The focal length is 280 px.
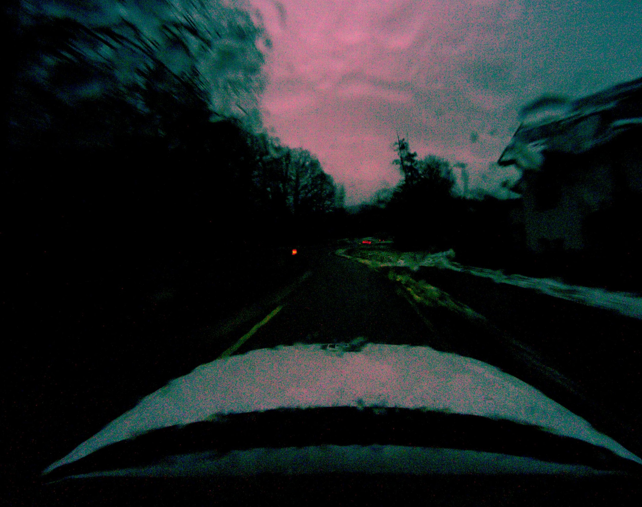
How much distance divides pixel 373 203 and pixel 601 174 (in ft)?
119

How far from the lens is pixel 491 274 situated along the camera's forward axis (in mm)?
10422

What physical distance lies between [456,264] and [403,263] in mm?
3894

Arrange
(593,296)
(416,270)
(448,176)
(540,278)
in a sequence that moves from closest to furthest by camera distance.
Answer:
1. (593,296)
2. (540,278)
3. (416,270)
4. (448,176)

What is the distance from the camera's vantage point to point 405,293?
26.5 feet

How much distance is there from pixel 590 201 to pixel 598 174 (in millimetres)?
1270

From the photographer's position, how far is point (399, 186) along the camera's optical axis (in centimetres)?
3379

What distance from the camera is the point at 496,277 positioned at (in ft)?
31.4

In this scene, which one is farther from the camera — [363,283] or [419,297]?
[363,283]

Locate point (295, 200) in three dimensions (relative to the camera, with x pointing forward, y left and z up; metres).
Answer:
(75.58, 6.36, 14.48)

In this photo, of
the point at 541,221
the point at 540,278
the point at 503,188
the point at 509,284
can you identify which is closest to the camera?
the point at 509,284

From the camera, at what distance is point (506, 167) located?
15346mm

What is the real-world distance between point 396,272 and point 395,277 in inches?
60.0

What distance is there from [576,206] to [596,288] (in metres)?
7.96

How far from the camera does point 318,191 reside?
72.8 m

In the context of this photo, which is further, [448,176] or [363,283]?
[448,176]

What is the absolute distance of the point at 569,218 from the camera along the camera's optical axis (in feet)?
41.9

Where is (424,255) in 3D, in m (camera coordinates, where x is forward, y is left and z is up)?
(23.16, -9.11, -0.20)

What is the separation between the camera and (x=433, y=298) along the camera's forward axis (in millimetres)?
6891

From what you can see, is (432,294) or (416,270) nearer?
(432,294)

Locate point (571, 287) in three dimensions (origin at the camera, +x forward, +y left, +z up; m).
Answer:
(7.15, -6.94, -0.93)

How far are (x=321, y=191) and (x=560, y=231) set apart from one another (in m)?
62.1

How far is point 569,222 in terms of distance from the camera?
12.9 metres
